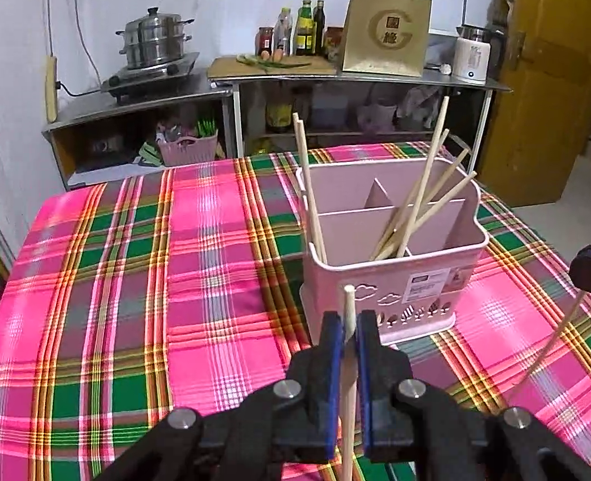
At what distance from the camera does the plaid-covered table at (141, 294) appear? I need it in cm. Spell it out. thirty-six centimetres
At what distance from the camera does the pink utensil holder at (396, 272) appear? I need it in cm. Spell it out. twenty-four centimetres
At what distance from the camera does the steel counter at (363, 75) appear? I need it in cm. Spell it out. one hundred six centimetres
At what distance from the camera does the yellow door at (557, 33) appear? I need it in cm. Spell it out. one hundred two centimetres
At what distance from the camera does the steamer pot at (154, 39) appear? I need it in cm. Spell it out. one hundred centimetres
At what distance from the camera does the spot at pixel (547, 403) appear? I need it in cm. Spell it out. twenty-three centimetres
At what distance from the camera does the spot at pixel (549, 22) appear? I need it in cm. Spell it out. ninety-eight centimetres
